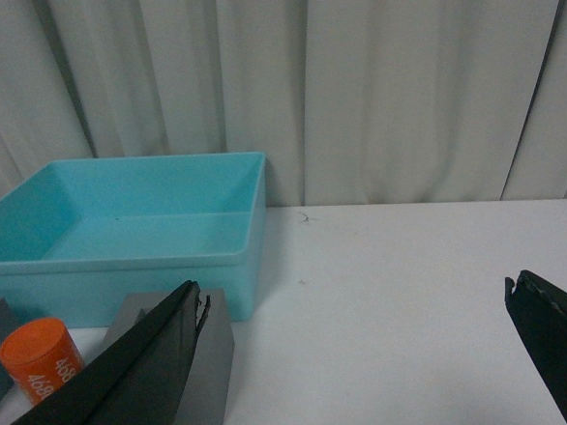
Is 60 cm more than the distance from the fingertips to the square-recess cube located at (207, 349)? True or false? true
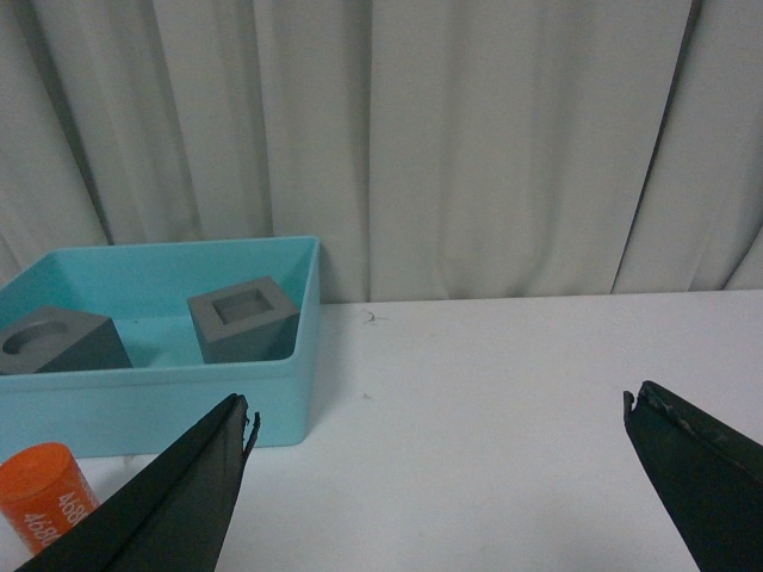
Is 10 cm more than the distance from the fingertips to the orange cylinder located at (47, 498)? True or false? false
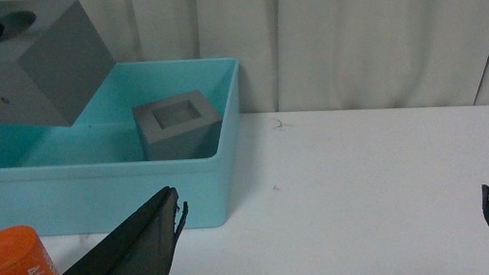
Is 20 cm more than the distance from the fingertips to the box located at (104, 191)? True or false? false
